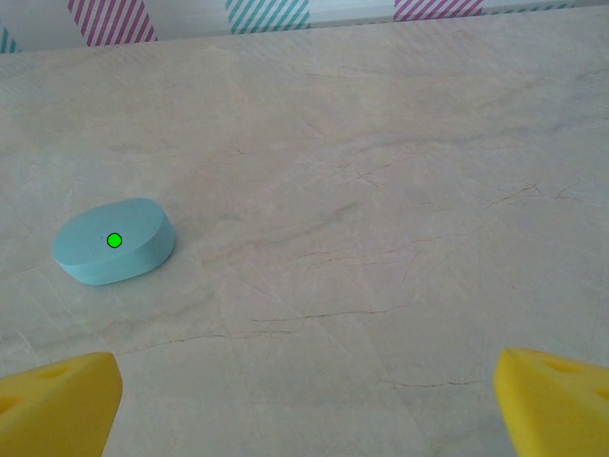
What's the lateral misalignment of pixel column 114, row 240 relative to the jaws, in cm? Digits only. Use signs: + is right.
-9.8
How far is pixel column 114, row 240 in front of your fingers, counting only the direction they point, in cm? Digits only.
10.2
